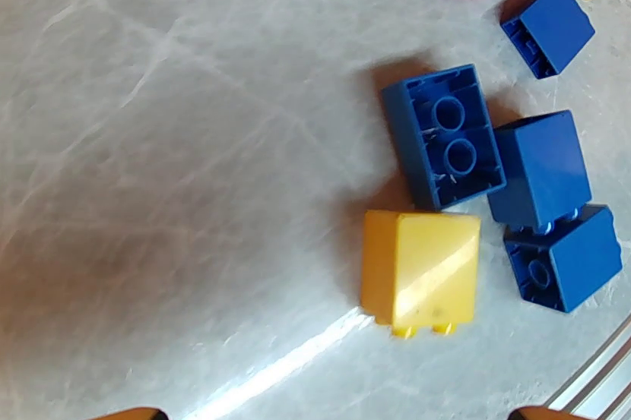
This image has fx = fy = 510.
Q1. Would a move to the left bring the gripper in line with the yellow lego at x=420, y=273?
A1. no

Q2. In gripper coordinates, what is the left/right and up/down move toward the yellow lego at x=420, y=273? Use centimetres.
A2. 3.9 right, 2.1 down

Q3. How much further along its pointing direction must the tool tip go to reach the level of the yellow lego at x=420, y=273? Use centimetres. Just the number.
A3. 6.9

